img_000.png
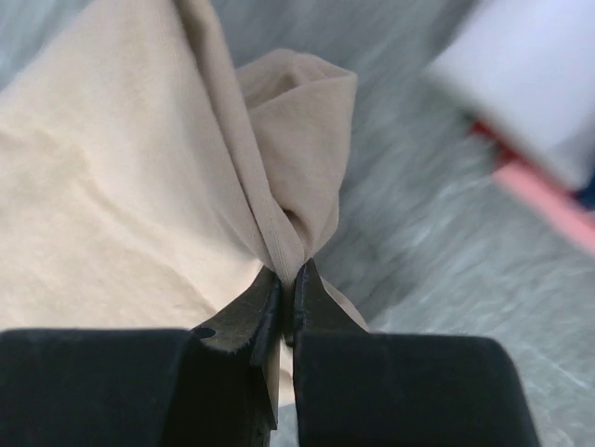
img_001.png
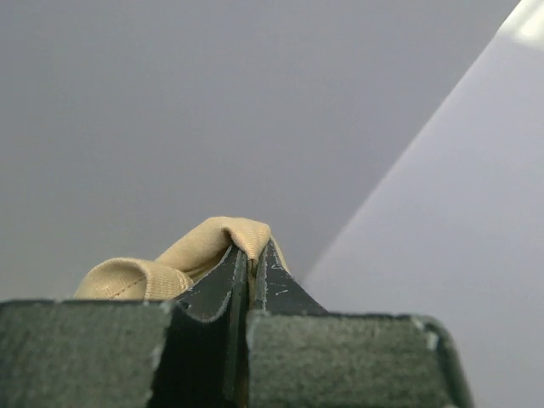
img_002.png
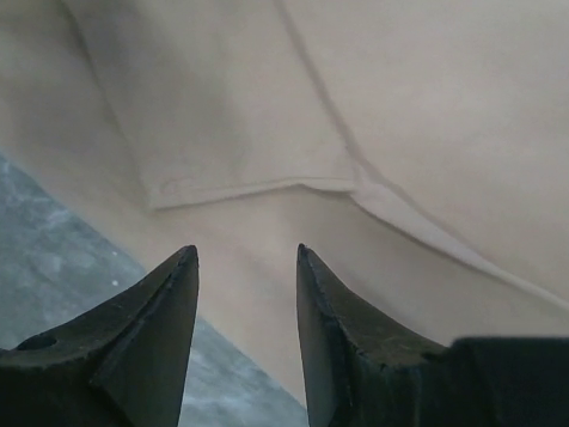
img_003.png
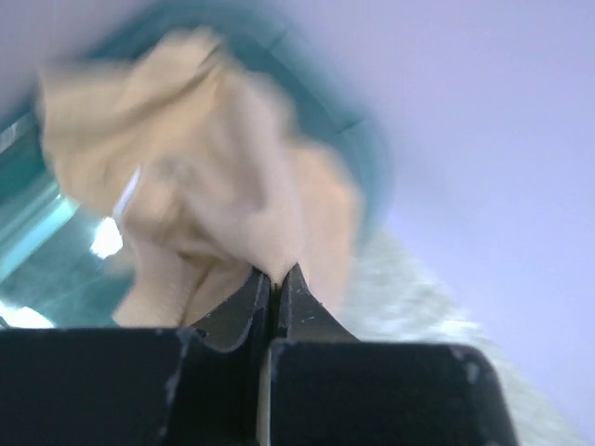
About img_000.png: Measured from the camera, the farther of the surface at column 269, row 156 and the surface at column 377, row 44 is the surface at column 377, row 44.
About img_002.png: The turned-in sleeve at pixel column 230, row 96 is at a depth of 22.2 cm.
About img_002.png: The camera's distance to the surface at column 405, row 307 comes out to 22.2 cm.
